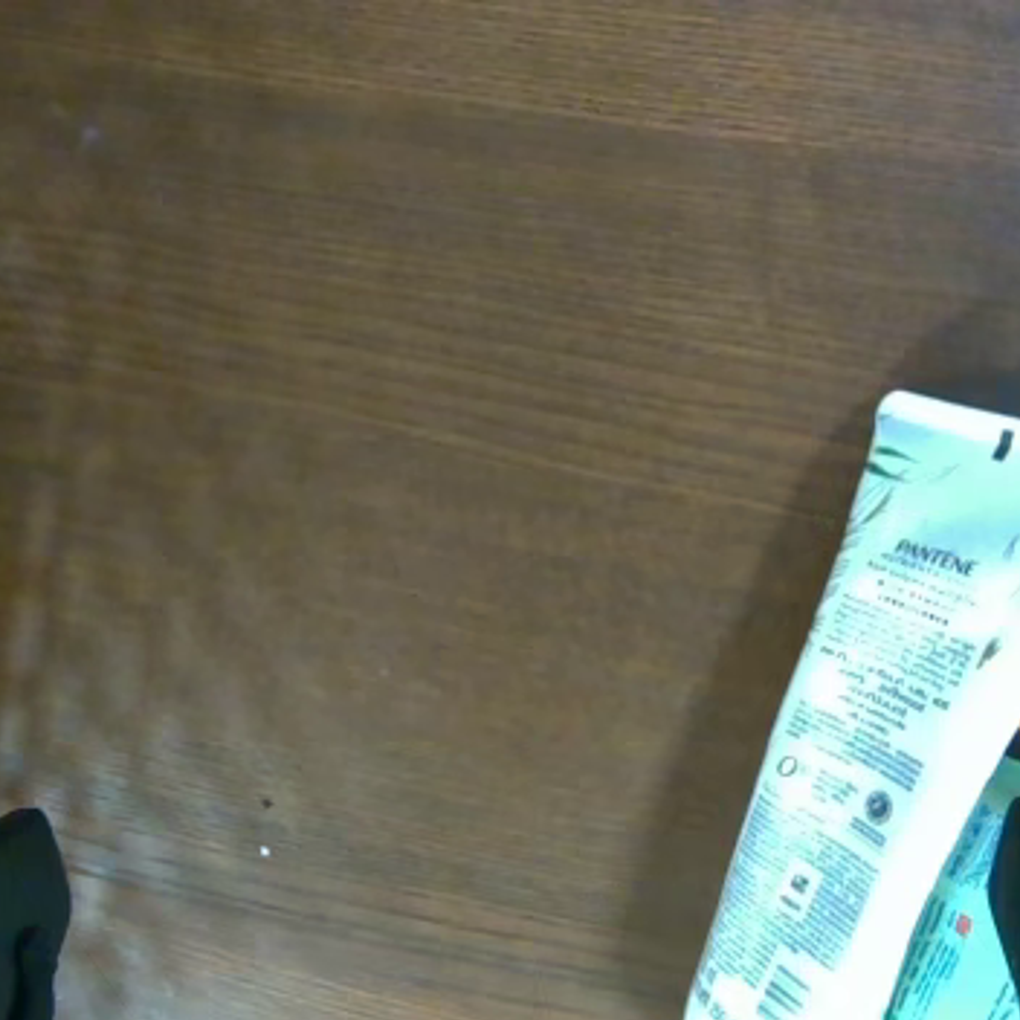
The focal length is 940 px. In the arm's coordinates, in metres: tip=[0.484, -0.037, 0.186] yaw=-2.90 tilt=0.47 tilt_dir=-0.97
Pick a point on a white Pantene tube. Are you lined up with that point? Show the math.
White Pantene tube: pixel (1006, 505)
Spot straight below the gripper: (643, 625)
Gap right in the image ≈ 0.091 m
Gap up in the image ≈ 0.037 m
Image right, in the arm's axes = (cos(yaw), sin(yaw)) = (cos(-2.90), sin(-2.90)) = (-0.971, -0.239)
Image up, in the arm's axes = (-sin(yaw), cos(yaw)) = (0.239, -0.971)
Move = gap right × image right + gap up × image up = 0.091 × (-0.971, -0.239) + 0.037 × (0.239, -0.971) = (-0.080, -0.058) m
New position = tip + move = (0.484, -0.037) + (-0.080, -0.058) = (0.404, -0.095) m
Distance to move = √((-0.080)² + (-0.058)²) = 0.099 m
Lined up (within 0.02 m)? 0.099 ≥ 0.02, so no
